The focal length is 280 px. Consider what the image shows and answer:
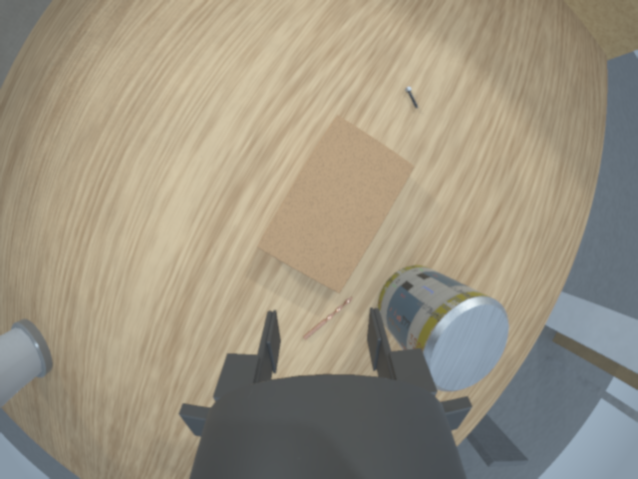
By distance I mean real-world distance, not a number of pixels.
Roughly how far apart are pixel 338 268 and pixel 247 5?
0.939 feet

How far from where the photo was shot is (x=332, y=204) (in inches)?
8.49

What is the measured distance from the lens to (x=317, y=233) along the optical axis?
0.713 feet

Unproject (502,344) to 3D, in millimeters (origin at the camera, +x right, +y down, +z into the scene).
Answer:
(132, 75, 157)

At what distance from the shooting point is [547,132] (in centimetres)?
25.7

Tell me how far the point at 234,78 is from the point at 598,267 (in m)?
2.74

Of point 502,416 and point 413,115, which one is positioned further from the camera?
point 502,416

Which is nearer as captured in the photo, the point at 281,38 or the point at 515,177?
the point at 281,38

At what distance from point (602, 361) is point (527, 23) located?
6.579 feet

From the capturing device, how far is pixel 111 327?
0.779ft

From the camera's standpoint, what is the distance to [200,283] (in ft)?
0.79

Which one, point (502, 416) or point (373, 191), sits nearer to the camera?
point (373, 191)

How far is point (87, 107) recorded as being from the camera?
0.673ft

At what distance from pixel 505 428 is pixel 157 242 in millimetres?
2660

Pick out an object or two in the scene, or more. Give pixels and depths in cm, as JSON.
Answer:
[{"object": "can", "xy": [445, 324], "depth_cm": 15.0}, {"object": "bolt", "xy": [409, 92], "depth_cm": 23.3}, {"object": "box", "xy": [336, 205], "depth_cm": 21.6}]

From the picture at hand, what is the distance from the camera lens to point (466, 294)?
6.31 inches

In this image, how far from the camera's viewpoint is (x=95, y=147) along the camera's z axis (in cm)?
21.3

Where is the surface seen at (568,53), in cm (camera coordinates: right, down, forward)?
(42.2, -31.4, 24.7)
